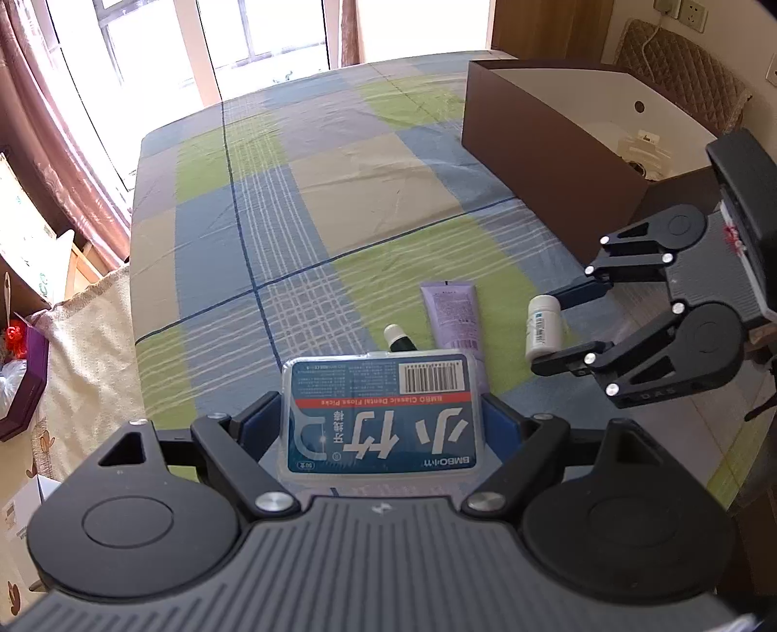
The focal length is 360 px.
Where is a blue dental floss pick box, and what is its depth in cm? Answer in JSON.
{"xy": [373, 413], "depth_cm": 13.6}
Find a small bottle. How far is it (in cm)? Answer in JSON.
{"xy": [543, 325], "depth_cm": 23.0}
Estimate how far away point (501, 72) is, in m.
0.341
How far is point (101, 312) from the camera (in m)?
0.624
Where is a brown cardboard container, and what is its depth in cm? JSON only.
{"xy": [567, 172], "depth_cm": 27.8}
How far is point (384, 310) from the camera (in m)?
0.291
